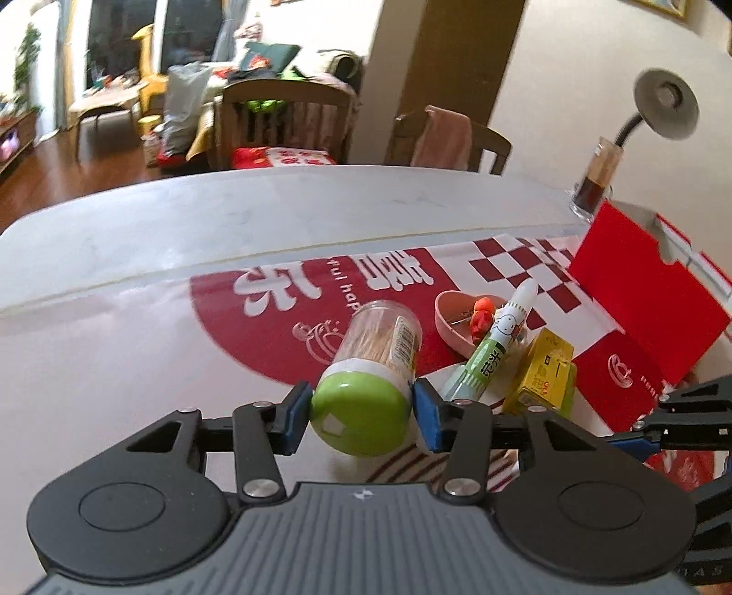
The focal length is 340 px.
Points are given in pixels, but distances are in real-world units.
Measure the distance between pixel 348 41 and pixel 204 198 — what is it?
2041mm

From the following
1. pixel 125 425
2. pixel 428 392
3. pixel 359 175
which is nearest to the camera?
pixel 428 392

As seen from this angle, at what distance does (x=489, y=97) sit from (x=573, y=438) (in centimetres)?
279.9

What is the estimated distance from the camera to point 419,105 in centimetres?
193.4

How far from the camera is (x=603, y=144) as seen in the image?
0.47m

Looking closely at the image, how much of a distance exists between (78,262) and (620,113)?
3.867 feet

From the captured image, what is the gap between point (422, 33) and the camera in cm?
154.4

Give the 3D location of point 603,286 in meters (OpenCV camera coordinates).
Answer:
(0.278, -0.023, 0.322)

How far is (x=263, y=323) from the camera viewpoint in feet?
0.71

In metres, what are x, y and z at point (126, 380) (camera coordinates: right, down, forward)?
(-0.135, 0.043, 0.161)

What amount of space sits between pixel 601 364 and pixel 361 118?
1.98 meters

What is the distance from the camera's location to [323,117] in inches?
46.63

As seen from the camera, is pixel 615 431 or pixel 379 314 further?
pixel 615 431

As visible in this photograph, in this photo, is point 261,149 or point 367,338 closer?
point 367,338

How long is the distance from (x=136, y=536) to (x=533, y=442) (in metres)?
0.09

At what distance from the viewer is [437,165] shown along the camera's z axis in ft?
3.05

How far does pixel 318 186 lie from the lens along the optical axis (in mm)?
380

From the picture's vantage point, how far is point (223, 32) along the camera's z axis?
2857 millimetres

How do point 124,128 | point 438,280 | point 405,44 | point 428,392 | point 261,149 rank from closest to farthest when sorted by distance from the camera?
point 428,392 < point 438,280 < point 261,149 < point 405,44 < point 124,128

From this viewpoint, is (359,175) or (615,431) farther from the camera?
(359,175)

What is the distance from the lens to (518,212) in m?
0.47

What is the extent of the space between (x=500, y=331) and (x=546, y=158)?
1.01 metres

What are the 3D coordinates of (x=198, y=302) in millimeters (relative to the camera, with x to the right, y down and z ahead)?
(-111, -3, 217)
